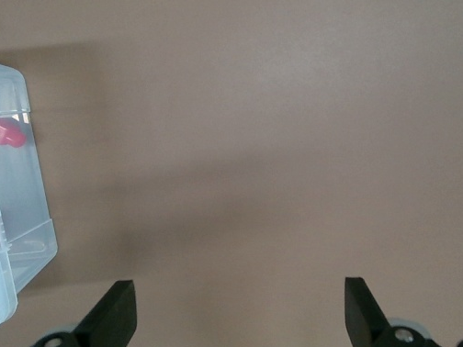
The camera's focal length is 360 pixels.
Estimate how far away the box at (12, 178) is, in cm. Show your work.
Actual span ≈ 36.3 cm
Endpoints: (12, 69), (12, 314)
Span in the image = 314 - 69 = 245 px
Depth = focal length · actual span / span in the image = 360 · 36.3 / 245 = 53.3 cm
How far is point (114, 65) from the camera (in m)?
0.585
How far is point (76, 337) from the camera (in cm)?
11.3
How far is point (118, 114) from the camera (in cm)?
59.7
